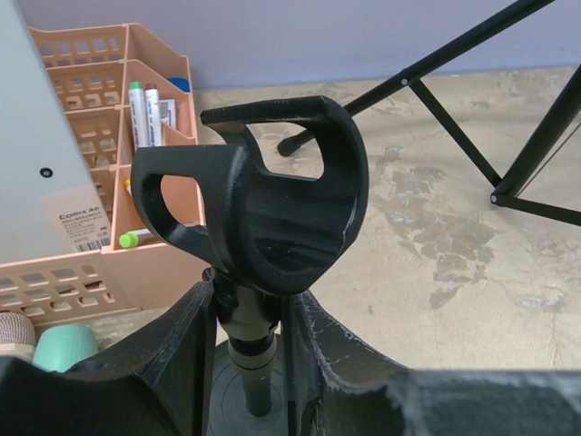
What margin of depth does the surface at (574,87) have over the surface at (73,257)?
Just about 1.7 in.
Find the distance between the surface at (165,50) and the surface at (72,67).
Around 4.9 in, point to point.
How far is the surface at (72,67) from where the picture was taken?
About 15.4 in.
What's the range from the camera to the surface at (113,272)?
Roughly 10.7 in from the viewpoint.
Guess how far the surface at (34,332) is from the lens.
I'd estimate 12.0 in.
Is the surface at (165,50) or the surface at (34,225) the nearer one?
I'd say the surface at (34,225).
